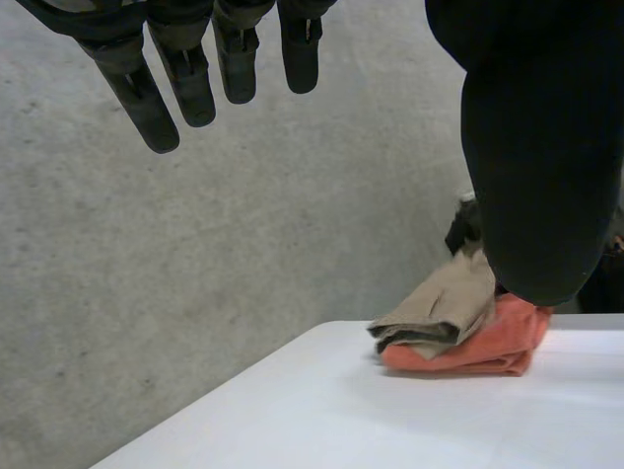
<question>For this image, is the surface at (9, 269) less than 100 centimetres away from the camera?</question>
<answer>Yes</answer>
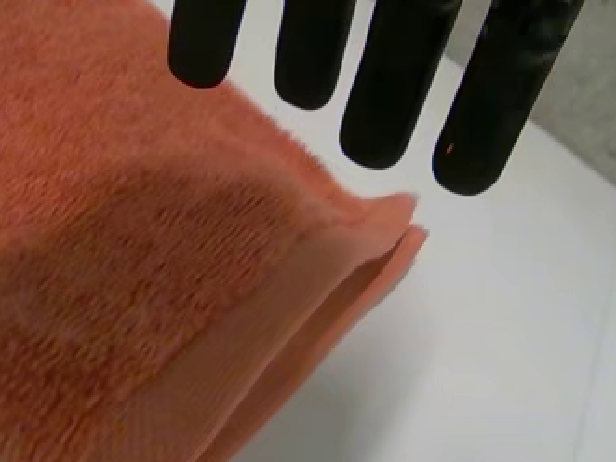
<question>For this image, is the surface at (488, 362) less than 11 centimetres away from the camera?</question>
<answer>No</answer>
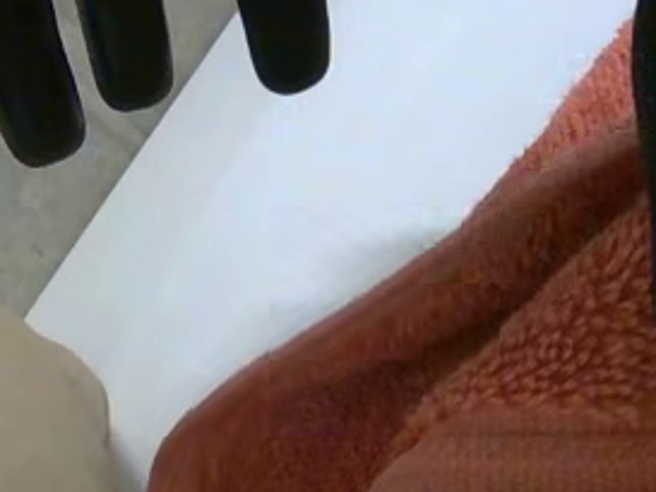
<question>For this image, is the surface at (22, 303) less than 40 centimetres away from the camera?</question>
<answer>No</answer>
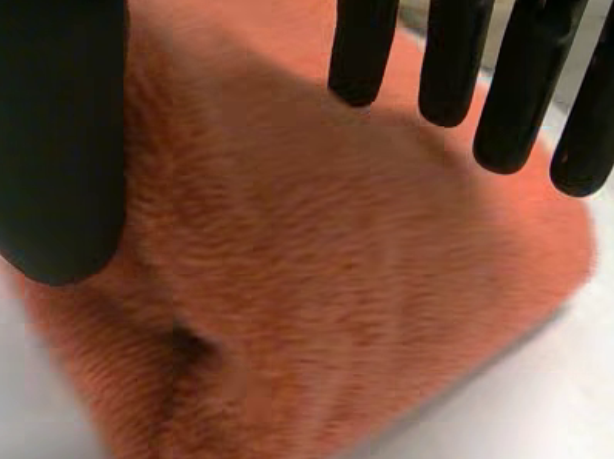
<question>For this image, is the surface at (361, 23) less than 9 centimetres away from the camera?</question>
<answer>No</answer>
